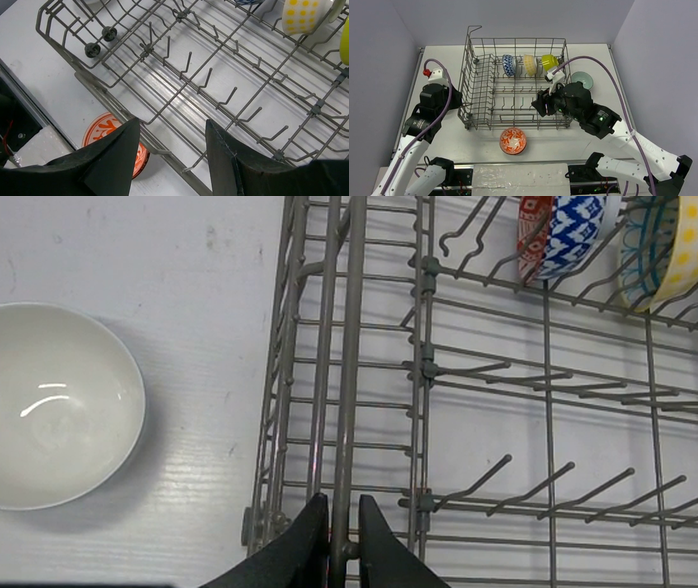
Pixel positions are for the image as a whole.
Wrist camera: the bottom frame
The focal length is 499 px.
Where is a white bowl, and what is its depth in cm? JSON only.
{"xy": [43, 423], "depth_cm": 32.4}
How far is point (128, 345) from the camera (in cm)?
35.0
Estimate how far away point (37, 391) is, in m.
0.326
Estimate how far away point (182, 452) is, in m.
0.345
